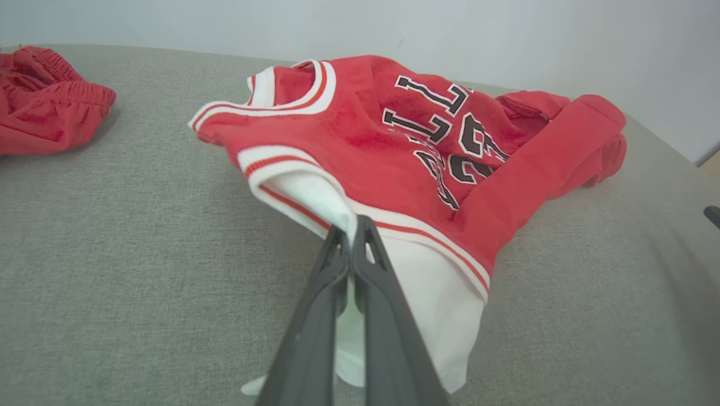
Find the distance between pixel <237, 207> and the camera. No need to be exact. Close to 0.21 m.
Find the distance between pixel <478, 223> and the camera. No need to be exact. Close to 0.23 m.
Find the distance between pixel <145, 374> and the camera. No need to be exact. Close to 0.14 m.
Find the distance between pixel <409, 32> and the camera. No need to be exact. Close to 0.58 m.
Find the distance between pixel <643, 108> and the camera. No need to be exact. Close to 0.84 m.
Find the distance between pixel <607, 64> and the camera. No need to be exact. Close to 0.72 m.
